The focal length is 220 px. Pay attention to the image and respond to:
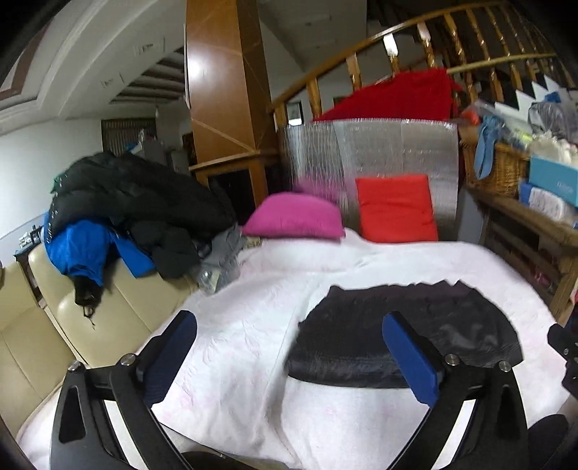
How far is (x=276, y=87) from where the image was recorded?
149.98 inches

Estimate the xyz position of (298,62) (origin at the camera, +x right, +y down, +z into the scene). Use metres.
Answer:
(0.200, -3.774, 3.363)

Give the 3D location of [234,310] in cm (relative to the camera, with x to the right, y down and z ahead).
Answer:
(-15.8, 18.4, 62.4)

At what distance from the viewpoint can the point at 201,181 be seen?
1118 millimetres

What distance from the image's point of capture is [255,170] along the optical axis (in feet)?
3.387

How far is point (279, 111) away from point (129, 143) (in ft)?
13.586

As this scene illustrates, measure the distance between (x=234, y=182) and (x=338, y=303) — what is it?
0.819m

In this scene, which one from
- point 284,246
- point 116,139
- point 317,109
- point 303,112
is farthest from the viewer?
point 116,139

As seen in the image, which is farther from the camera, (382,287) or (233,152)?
(233,152)

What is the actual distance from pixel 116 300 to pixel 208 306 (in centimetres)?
30.3

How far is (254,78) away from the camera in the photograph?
2.999 feet

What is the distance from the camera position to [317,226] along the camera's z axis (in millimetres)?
790

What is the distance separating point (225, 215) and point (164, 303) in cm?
43.3

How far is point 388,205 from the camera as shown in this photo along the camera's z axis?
990 millimetres

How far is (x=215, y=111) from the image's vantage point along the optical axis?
943mm

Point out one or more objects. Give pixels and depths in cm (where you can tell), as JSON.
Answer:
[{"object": "pink cushion", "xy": [294, 216], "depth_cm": 82.7}, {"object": "red cushion", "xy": [396, 208], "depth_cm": 97.0}, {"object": "cream sofa", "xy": [72, 325]}, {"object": "silver panel", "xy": [369, 152], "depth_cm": 102.7}]

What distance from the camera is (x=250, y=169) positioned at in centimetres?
103.3

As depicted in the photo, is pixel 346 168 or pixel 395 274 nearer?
pixel 395 274
